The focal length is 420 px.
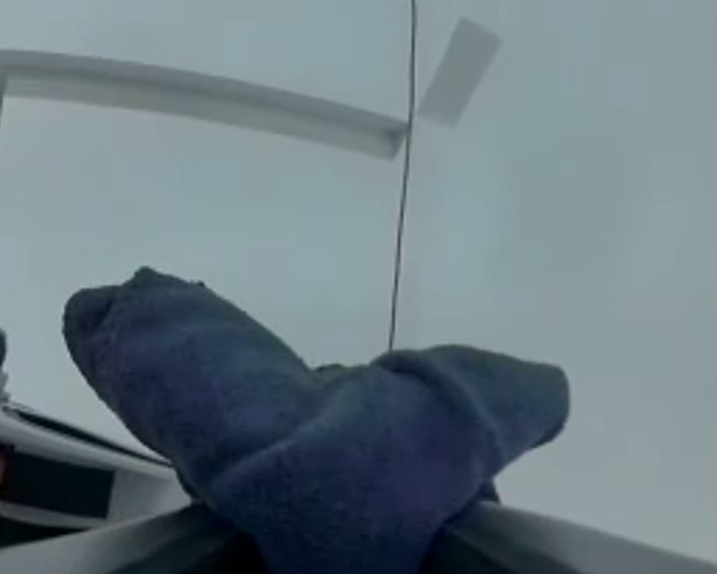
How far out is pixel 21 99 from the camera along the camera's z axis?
1.538ft

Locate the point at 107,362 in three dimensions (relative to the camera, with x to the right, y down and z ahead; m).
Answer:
(-0.067, 0.020, 0.101)

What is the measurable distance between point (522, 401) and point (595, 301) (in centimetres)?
56.8

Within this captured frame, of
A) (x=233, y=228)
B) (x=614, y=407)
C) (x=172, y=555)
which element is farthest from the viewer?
(x=233, y=228)

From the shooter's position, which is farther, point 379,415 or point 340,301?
point 340,301

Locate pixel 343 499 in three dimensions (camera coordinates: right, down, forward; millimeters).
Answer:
(-3, 42, 78)

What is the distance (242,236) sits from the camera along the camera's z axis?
0.656m

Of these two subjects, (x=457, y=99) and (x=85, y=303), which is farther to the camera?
(x=457, y=99)

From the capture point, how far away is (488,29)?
0.689 meters

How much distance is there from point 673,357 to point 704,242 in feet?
0.495

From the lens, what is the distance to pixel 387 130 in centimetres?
79.0

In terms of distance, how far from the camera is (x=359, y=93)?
27.73 inches

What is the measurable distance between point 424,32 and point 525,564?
868 millimetres

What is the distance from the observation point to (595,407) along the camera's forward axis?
566 mm

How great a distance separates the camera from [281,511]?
79mm

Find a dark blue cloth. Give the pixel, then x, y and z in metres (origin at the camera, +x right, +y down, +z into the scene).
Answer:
(320, 424), at (-0.008, 0.030, 0.088)

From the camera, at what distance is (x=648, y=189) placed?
51.0 cm

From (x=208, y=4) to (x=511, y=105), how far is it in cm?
53.6
